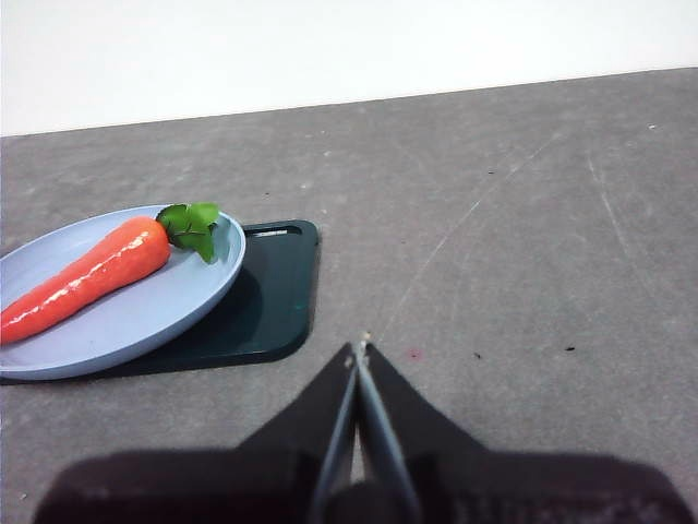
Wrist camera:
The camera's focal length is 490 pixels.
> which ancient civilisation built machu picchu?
the inca built machu picchu in the 15th century.
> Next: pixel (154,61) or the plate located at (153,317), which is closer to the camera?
In the depth comparison of pixel (154,61) and the plate located at (153,317), the closer one is the plate located at (153,317).
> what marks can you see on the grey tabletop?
pale scratches and small specks
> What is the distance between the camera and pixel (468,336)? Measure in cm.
From where the picture was taken, pixel (468,336) is about 29.9 centimetres away.
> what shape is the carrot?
it's long and tapers away from the leafy end.
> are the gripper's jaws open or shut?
shut, or nearly so
